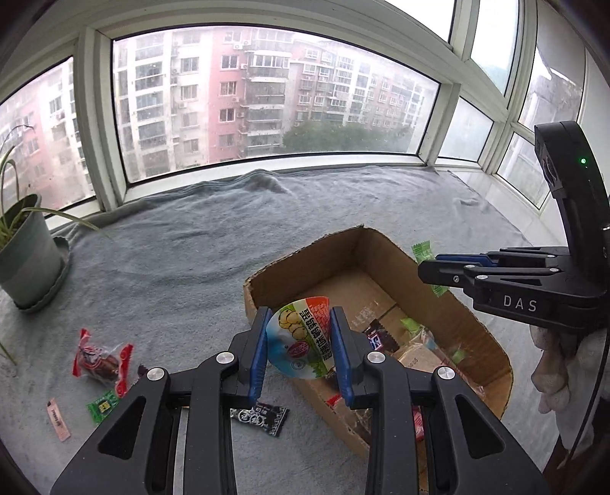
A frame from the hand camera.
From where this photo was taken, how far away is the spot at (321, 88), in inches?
About 15.9 inches.
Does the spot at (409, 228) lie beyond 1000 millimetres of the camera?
No.
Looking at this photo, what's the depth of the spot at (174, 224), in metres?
About 0.320 metres.
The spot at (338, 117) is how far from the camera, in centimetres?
About 47.8 centimetres.
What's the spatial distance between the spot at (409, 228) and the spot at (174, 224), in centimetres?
About 40.1 centimetres.
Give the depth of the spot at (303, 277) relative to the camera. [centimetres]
About 24.9 centimetres.
